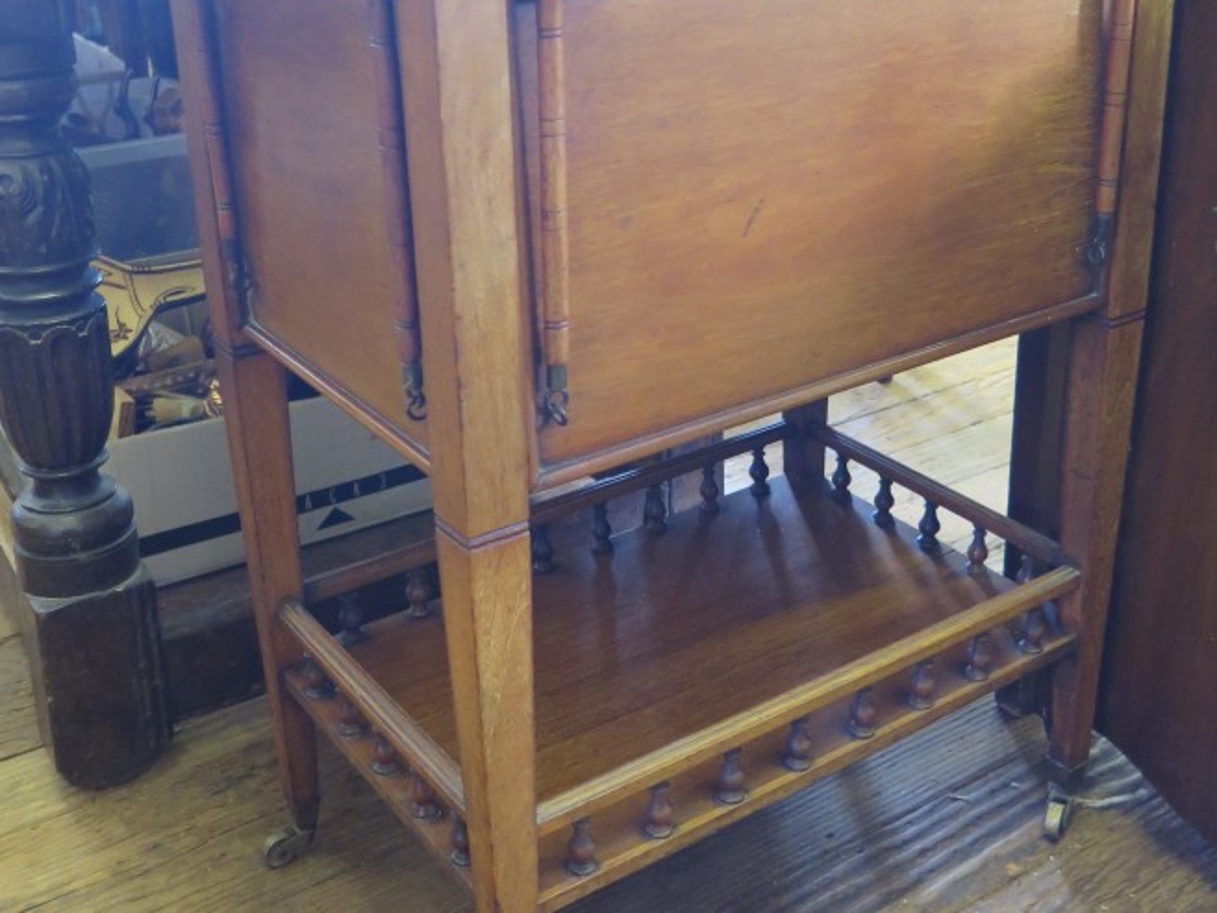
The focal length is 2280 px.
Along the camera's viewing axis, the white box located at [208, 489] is 176 cm out.
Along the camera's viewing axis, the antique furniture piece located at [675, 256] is 128 cm out.
